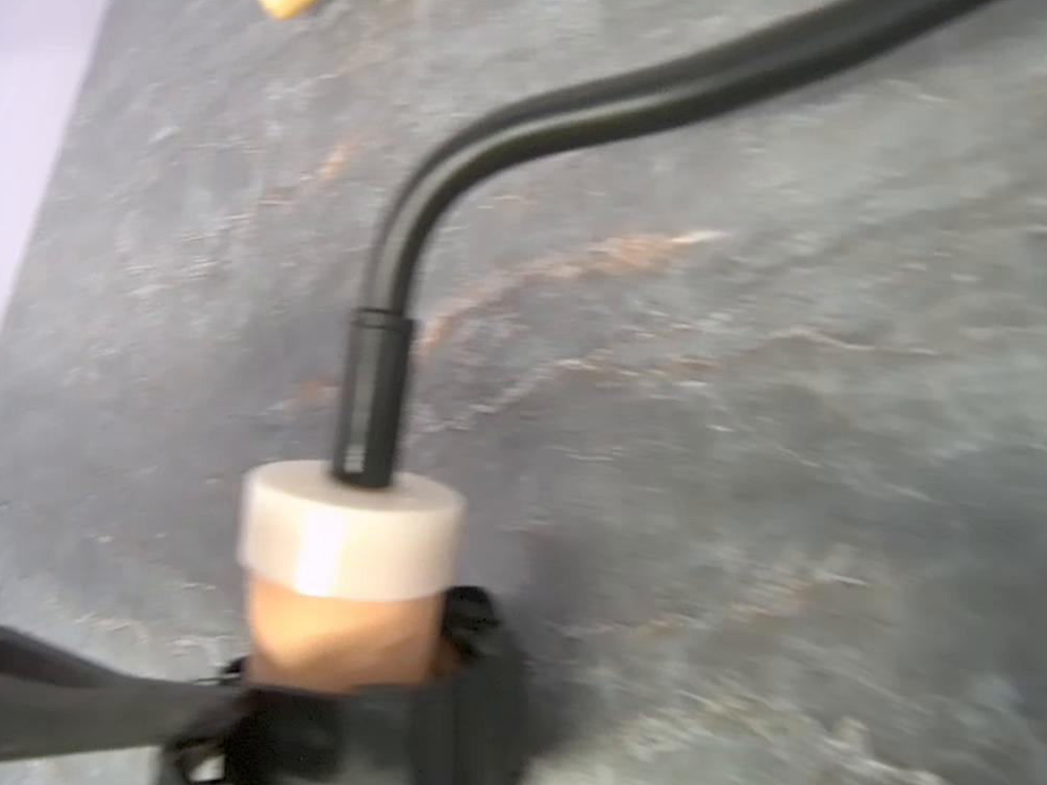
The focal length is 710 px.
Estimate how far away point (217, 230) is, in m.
0.36
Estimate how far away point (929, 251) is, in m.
0.15
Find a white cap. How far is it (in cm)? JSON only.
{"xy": [336, 539], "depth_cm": 13.7}
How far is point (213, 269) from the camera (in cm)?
35.4
